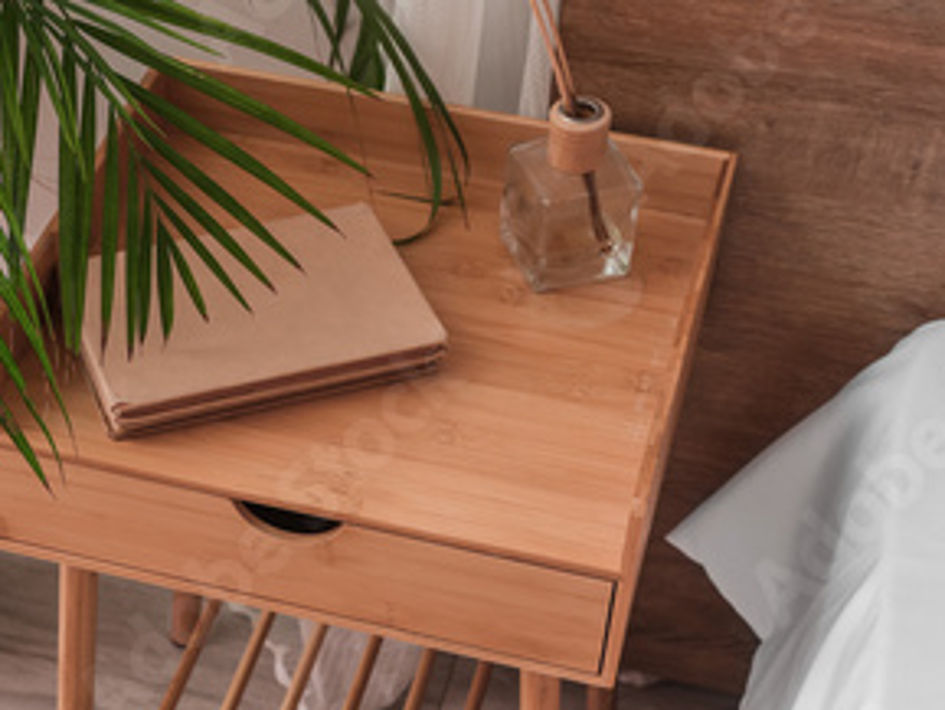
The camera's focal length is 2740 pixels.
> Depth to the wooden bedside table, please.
1.53 m
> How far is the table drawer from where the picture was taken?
1.56 m
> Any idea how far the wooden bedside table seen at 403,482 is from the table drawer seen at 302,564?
0.08 m
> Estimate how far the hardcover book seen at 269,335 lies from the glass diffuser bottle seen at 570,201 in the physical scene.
0.19 m
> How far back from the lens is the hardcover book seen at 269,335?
1.57 m
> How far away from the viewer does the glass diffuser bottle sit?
1.60 m
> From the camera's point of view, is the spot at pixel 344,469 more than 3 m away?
No
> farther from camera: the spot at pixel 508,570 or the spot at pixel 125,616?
The spot at pixel 125,616
